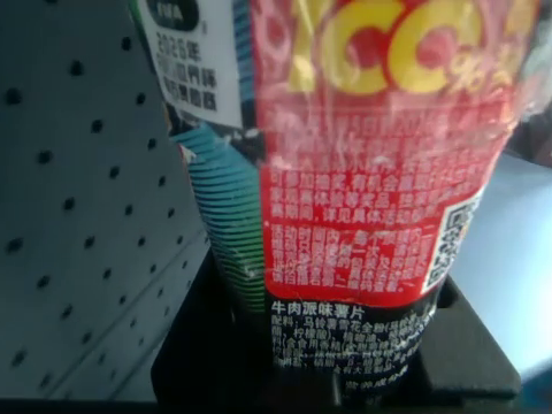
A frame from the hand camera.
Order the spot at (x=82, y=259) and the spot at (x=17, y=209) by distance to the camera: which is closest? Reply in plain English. Looks like the spot at (x=17, y=209).
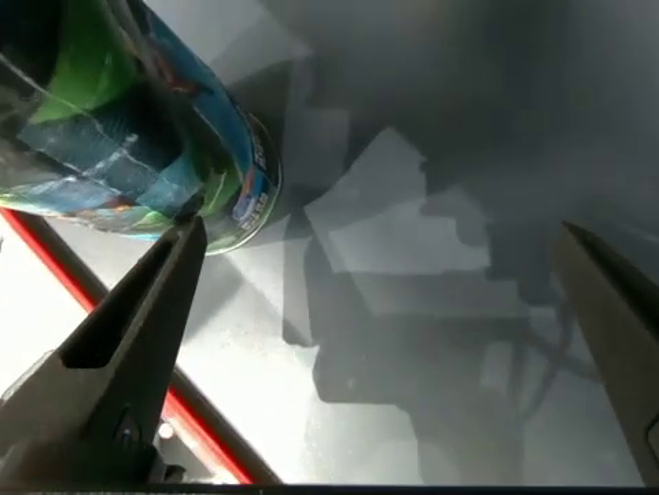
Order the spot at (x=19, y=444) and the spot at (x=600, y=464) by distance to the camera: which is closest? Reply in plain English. Looks like the spot at (x=19, y=444).
